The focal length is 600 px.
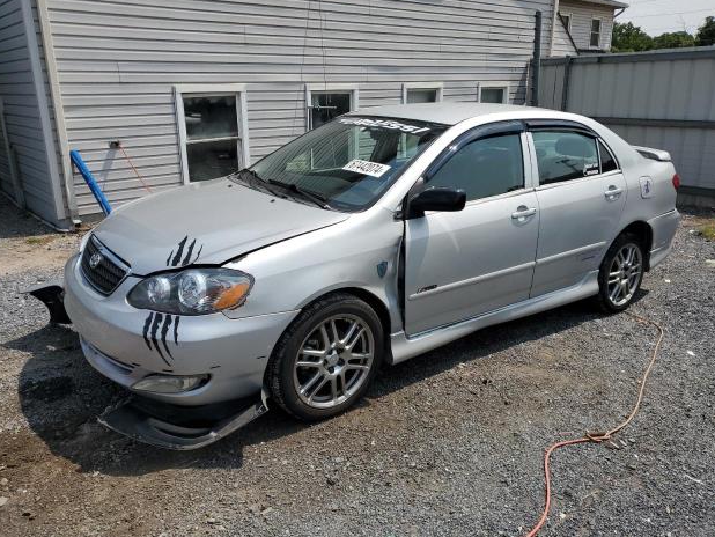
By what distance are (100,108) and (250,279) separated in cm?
562

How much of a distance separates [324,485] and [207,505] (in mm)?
537

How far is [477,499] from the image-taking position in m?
2.79

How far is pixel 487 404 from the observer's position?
11.8 feet

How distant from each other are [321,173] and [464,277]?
3.71 feet

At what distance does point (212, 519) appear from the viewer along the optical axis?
2.62 m

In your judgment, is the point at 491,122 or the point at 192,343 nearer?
the point at 192,343

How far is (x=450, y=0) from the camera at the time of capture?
1102cm

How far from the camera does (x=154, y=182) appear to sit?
8.07 metres

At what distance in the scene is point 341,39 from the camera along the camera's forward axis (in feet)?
31.5

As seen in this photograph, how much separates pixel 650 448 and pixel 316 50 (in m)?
7.84

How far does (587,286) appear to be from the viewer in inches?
184

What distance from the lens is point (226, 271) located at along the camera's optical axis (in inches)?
114

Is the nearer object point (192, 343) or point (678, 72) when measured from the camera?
point (192, 343)

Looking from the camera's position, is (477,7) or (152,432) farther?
(477,7)

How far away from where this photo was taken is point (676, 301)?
5319mm

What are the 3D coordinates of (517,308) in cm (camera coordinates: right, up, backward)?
(111, -28, -420)

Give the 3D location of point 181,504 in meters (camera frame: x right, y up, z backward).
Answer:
(-0.78, -1.05, -2.70)

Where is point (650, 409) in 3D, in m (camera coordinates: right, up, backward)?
(1.74, -0.83, -3.59)

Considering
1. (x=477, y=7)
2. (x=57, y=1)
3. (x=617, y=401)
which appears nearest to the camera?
(x=617, y=401)

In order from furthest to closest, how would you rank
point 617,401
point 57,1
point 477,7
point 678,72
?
point 477,7
point 678,72
point 57,1
point 617,401

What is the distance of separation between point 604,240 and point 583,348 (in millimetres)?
862

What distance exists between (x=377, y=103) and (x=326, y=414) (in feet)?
26.7
